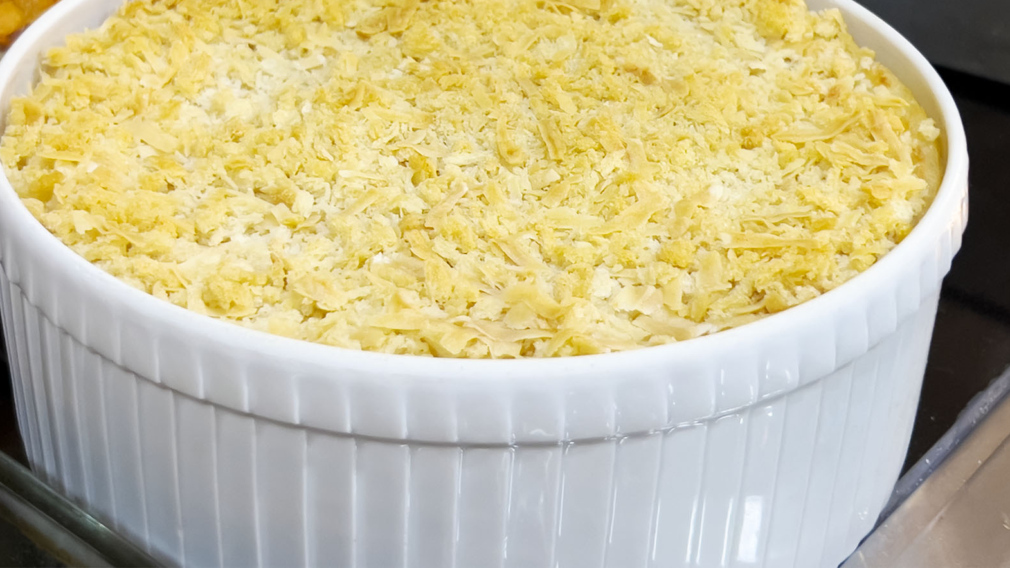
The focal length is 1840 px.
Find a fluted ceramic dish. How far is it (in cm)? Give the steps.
Position in the image: (438, 420)
Opposite edges: (13, 358), (908, 420)
Size in the image = √((908 - 13)² + (420 - 358)²) = 897 px
Actual size ≈ 18.7 cm
Distance from the camera = focal length · actual size / size in the image = 1840 · 18.7 / 897 = 38.4 cm
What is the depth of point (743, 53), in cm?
48.6
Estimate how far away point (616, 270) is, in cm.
40.6
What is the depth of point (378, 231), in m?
0.41
